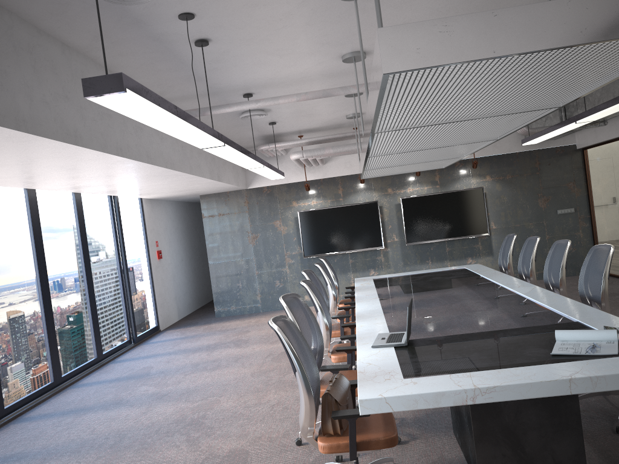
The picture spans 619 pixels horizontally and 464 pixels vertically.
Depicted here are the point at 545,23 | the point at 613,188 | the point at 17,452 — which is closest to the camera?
the point at 545,23

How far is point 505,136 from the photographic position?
5168 mm

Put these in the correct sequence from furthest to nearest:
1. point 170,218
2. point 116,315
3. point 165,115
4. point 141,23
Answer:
point 170,218 > point 116,315 > point 141,23 > point 165,115

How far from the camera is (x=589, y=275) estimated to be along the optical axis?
4.95 metres

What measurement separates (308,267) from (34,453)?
6.69m

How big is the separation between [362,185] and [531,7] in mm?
8534

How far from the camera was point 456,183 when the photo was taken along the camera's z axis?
10570mm

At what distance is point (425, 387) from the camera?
2.90 m

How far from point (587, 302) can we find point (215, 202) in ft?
24.9

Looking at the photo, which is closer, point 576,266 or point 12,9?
point 12,9

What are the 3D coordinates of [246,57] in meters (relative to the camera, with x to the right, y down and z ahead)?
(-0.60, -1.66, 5.10)

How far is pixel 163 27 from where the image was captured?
4.13m

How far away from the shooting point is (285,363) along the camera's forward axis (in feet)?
22.0

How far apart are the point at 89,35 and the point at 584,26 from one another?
348 cm

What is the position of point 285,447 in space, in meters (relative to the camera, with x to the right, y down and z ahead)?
(-0.19, 1.68, 4.17)

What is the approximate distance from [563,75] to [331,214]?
25.9 feet

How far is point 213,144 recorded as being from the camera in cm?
441

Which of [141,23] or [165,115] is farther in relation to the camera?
[141,23]

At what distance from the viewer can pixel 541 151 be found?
10416 millimetres

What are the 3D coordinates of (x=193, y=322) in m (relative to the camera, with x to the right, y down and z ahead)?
(-2.32, 1.82, 10.74)

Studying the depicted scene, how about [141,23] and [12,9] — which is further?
[141,23]

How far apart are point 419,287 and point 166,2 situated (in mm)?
4337

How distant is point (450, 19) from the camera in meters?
2.21
